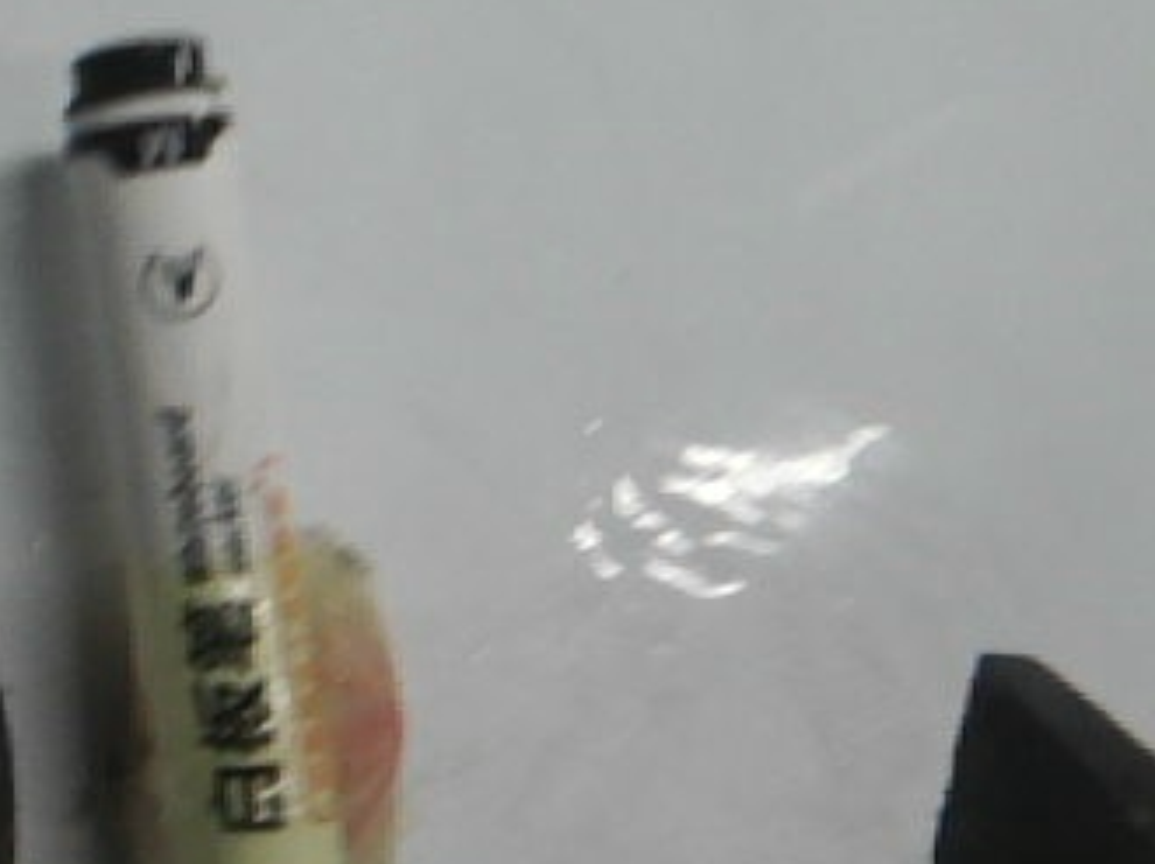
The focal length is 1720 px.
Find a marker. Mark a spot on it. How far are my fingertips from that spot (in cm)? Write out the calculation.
Where the fingertips would meet: pixel (486, 767), depth ~ 11.6 cm
Marker: pixel (246, 764), depth ~ 15.7 cm
Ahead = object depth - fingertip depth = 15.7 - 11.6 = 4.1 cm
Right of the fingertips ~ -2.2 cm
Down from the fingertips ~ 1.1 cm
Total distance = sqrt(ahead**2 + right**2 + down**2) = sqrt(4.1**2 + (-2.2)**2 + 1.1**2) = 4.8 cm
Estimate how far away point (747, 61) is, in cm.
21.1
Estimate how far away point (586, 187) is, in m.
0.201
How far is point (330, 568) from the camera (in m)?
0.177
